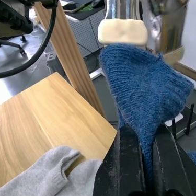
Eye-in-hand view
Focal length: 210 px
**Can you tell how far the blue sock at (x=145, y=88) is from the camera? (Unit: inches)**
3.4

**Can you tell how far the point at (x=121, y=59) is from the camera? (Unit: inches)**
3.6

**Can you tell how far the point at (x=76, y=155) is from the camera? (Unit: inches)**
12.9

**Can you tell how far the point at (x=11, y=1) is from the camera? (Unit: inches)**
4.5

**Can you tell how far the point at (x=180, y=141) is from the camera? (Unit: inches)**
37.2

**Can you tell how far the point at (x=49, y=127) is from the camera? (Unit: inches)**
16.5

